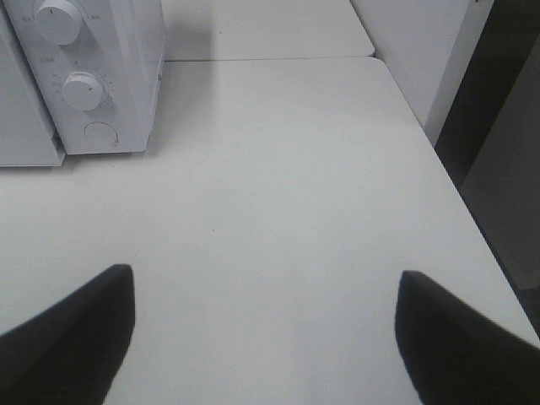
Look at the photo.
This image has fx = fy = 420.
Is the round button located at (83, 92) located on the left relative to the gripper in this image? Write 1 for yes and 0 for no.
1

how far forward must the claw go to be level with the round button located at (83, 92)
339 mm.

